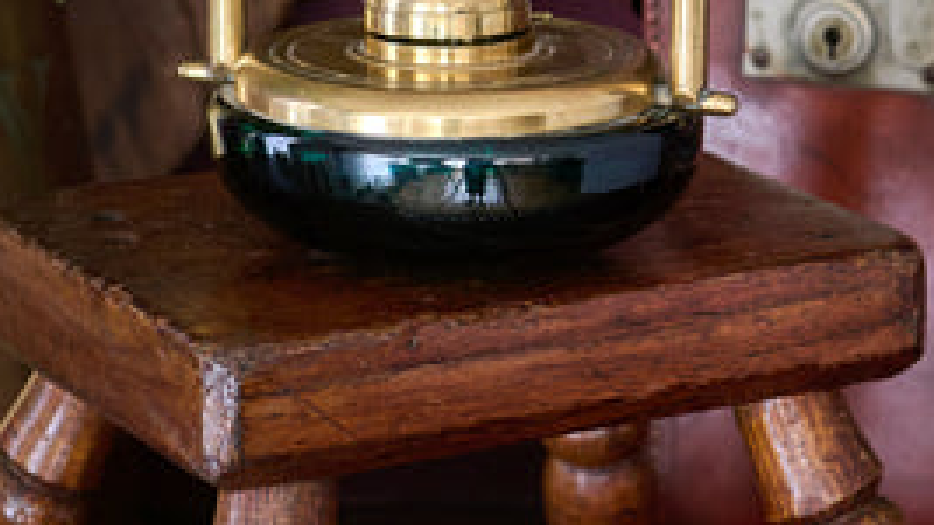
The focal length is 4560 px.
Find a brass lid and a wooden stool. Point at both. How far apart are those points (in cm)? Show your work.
Brass lid: pixel (449, 47), depth ~ 93.8 cm
Wooden stool: pixel (404, 393), depth ~ 91.7 cm
Gap across the image ~ 7.0 cm
Depth gap = 93.8 - 91.7 = 2.1 cm
Total distance = sqrt(gap across the image**2 + depth gap**2) = sqrt(7.0**2 + 2.1**2) = 7.3 cm
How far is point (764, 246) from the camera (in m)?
0.96
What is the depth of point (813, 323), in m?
0.95
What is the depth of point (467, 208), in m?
0.92
